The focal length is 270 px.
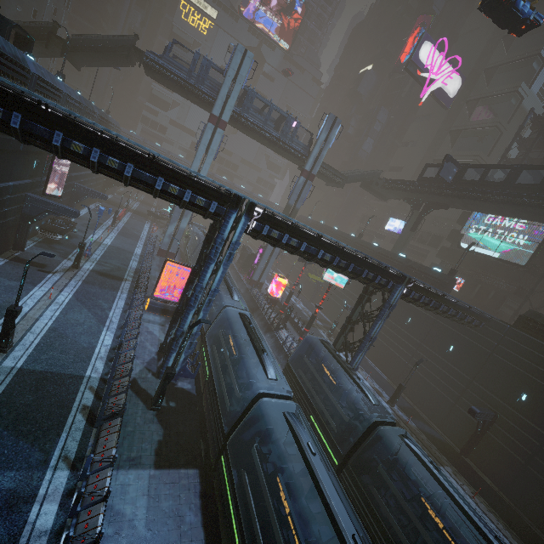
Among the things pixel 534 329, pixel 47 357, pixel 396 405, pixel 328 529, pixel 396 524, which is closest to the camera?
pixel 328 529

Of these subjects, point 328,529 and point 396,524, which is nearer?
point 328,529

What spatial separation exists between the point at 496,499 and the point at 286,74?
82585 millimetres

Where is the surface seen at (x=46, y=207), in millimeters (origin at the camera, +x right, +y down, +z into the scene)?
(-18396, -5231, 22172)

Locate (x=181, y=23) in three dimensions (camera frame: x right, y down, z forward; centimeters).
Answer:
(-2658, -7301, 7988)

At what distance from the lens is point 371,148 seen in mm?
73938

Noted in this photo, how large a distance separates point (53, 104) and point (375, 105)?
3546 inches

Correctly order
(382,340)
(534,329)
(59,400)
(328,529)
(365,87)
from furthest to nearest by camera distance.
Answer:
(365,87)
(382,340)
(534,329)
(59,400)
(328,529)

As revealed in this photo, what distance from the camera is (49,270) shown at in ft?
72.5

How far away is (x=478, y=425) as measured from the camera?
23.0 meters

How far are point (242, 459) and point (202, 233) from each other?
109 ft

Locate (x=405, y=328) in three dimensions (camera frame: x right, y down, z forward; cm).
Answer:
(1631, 693, 3334)

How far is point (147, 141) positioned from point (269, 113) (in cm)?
4412

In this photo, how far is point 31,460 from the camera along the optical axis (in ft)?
33.3

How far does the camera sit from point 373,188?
48.7m

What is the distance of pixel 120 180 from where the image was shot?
42.1ft

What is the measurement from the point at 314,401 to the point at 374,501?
20.4 feet

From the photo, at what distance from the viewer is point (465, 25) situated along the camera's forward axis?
59.9 metres

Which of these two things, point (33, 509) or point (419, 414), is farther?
point (419, 414)

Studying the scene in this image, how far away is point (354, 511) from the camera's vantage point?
1309 cm

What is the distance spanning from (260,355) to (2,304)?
1615 cm

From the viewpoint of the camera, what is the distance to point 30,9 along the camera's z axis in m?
40.0

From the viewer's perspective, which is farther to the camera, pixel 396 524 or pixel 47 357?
pixel 47 357
